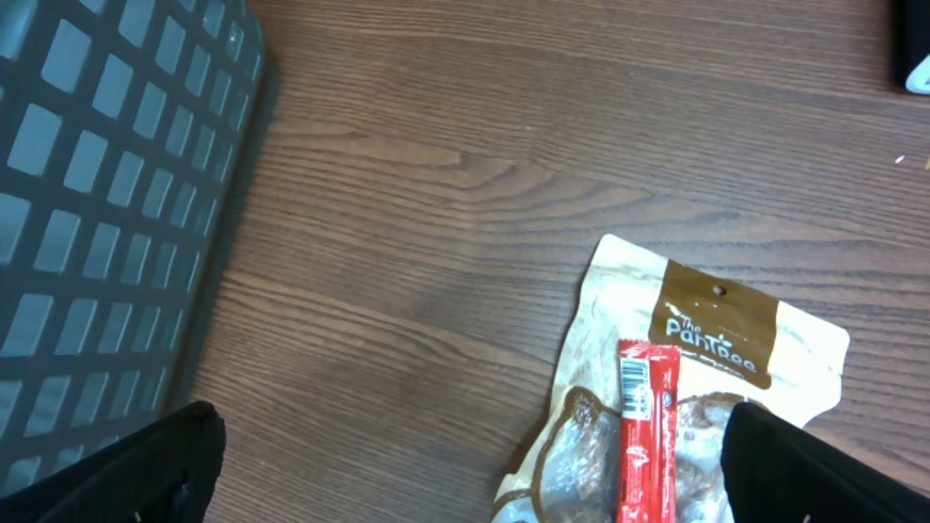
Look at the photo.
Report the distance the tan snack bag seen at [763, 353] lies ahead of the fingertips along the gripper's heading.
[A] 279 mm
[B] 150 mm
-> [B]
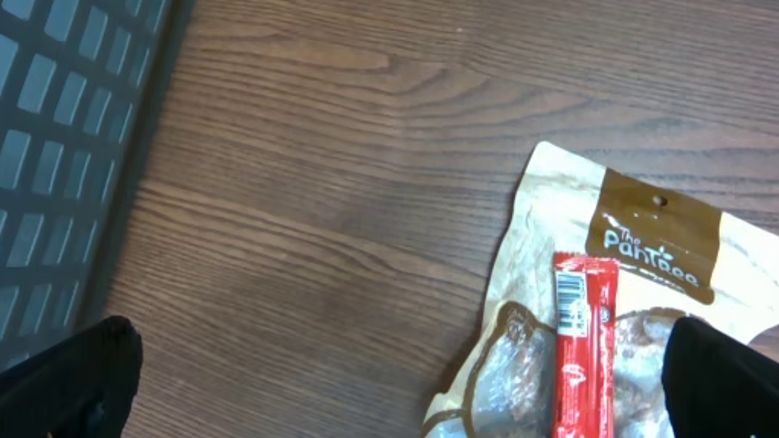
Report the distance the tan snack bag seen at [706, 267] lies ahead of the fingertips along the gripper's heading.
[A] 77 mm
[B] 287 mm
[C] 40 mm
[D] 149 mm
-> [D]
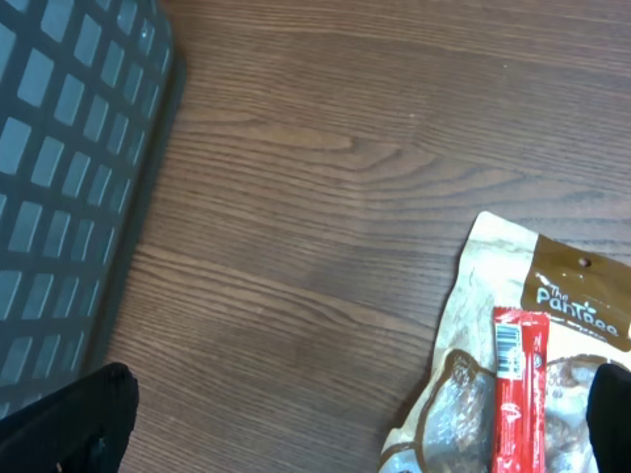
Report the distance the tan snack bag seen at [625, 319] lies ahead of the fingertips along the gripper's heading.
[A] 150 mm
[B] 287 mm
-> [A]
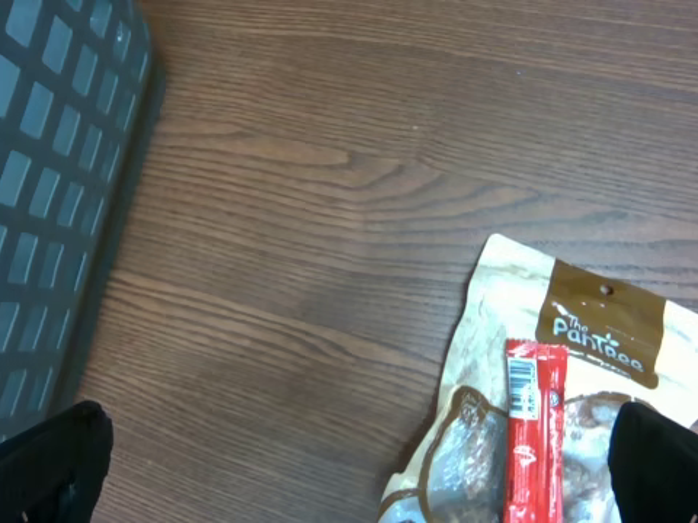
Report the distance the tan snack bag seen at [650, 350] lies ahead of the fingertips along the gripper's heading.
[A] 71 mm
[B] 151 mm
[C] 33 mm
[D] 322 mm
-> [B]
